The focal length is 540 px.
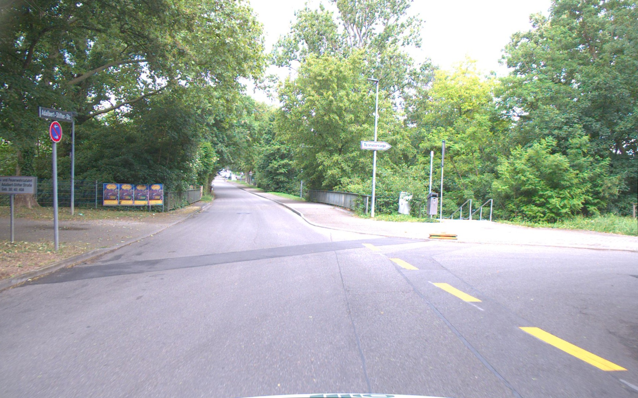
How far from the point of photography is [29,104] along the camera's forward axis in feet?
39.0

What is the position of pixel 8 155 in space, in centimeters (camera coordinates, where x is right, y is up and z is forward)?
(-1547, 189, 2627)

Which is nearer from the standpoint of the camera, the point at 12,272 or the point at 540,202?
the point at 12,272

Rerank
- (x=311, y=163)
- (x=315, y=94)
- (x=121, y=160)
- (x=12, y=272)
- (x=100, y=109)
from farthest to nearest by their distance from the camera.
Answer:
(x=311, y=163) → (x=315, y=94) → (x=100, y=109) → (x=121, y=160) → (x=12, y=272)

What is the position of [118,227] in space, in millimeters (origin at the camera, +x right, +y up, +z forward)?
(-7029, -1035, 18329)

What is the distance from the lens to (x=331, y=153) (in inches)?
1604

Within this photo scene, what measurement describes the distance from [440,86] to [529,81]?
16499 millimetres

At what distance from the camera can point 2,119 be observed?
1197cm

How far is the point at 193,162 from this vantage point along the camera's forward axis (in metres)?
29.1

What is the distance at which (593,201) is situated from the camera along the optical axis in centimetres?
2763

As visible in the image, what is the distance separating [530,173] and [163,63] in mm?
19381

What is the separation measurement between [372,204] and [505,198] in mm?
8247

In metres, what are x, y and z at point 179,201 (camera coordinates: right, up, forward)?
(-8.19, -0.30, 30.45)

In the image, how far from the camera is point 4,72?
473 inches

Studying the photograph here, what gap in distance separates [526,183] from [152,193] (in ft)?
61.5

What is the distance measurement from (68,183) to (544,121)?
24.2 m

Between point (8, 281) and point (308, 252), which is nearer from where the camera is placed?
point (8, 281)

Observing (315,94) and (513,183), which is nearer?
(513,183)

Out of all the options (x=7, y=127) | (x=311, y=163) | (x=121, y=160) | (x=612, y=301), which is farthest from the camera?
(x=311, y=163)

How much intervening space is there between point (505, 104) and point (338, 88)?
487 inches

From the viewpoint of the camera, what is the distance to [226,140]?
5611 cm

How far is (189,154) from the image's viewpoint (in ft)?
87.1

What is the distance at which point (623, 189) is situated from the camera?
32.9 meters
